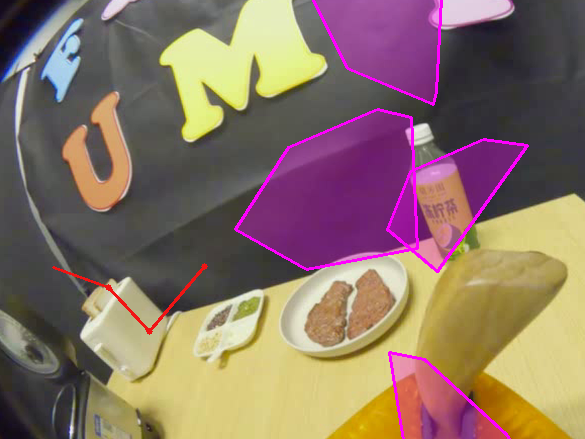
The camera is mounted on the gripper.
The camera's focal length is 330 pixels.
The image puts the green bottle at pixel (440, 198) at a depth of 13.9 inches.
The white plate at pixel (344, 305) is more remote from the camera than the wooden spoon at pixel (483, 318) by 14.9 inches.
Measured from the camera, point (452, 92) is 20.1 inches away.
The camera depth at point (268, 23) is 23.2 inches.
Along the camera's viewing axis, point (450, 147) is 21.6 inches out.
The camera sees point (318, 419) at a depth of 11.5 inches.
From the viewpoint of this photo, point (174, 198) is 30.5 inches away.
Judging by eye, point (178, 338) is 26.6 inches from the camera.
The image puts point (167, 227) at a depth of 31.9 inches.
